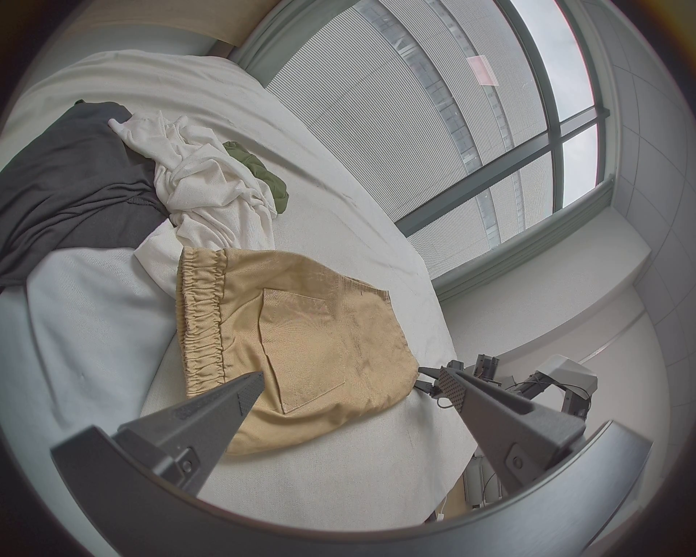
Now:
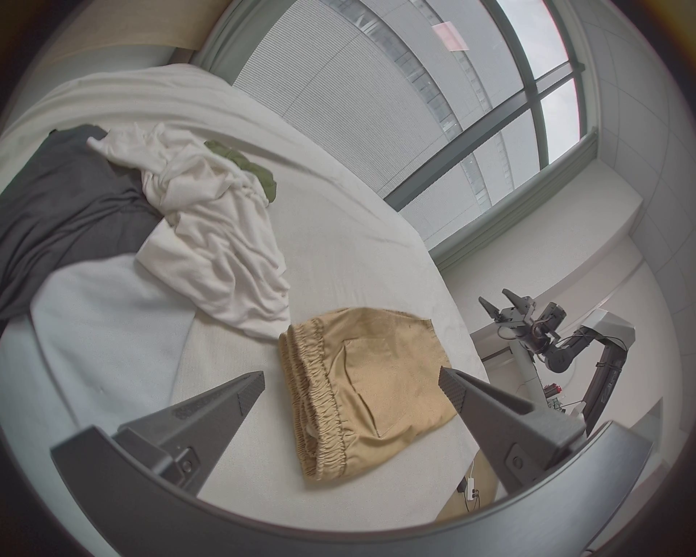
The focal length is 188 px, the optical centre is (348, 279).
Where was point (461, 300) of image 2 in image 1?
[457, 332]
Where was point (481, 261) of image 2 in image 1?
[483, 296]
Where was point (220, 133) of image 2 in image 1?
[243, 136]
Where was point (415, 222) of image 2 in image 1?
[422, 250]
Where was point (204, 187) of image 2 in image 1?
[213, 192]
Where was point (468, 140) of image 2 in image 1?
[486, 175]
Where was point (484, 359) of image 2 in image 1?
hidden
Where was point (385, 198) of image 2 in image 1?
[396, 222]
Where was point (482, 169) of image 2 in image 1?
[496, 205]
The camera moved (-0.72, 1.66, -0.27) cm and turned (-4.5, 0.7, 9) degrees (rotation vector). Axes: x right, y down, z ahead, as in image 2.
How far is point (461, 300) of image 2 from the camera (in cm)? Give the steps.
In image 1: (457, 332)
Lens distortion: too large to triangulate
Depth ≈ 185.3 cm
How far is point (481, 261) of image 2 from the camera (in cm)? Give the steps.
In image 1: (483, 296)
Lens distortion: too large to triangulate
Depth ≈ 178.1 cm
